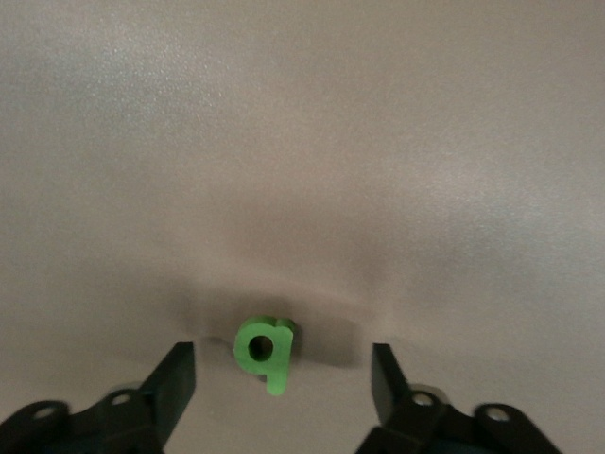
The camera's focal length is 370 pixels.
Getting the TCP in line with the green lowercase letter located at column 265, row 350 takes one centimetre left and one centimetre up.
